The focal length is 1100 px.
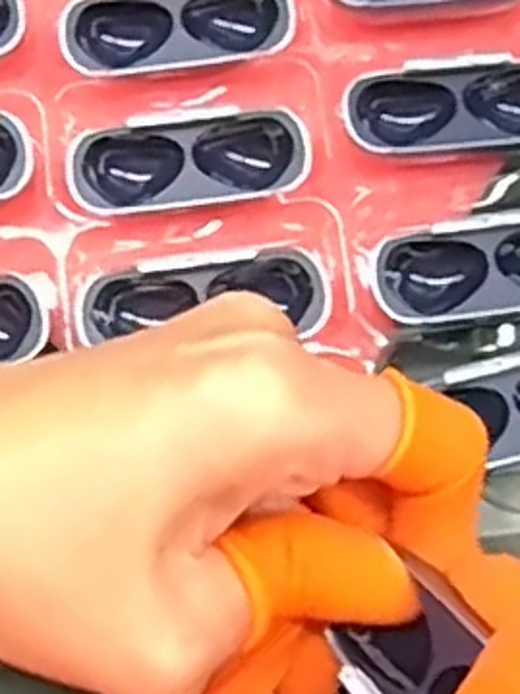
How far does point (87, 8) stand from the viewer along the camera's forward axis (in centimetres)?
28.2

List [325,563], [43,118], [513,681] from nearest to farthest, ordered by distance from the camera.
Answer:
1. [513,681]
2. [325,563]
3. [43,118]

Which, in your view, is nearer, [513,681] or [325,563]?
[513,681]

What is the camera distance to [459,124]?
285 millimetres

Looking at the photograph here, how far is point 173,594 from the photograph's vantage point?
7.18 inches

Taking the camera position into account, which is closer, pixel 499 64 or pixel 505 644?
pixel 505 644

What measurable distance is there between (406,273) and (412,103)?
4.6cm

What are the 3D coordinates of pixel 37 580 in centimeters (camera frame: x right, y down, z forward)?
(-3.6, 3.8, 18.1)

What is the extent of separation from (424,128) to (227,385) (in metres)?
0.135

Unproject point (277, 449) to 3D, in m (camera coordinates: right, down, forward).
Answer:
(0.003, 0.016, 0.177)

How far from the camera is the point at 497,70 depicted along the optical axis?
283 mm

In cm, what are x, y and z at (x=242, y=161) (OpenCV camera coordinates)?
(-0.5, -4.8, 28.2)

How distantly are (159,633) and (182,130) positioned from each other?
5.52 inches

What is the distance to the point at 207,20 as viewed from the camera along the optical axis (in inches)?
11.42

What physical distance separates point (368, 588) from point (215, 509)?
0.039m

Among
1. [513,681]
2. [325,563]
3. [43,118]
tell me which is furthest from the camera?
[43,118]

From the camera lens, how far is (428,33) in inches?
11.70

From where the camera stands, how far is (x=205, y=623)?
0.184 meters

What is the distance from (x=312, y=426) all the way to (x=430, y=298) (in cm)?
10.8

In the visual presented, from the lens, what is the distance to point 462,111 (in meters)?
0.285

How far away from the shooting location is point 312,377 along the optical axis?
17.9 cm

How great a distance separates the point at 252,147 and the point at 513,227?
0.068 meters
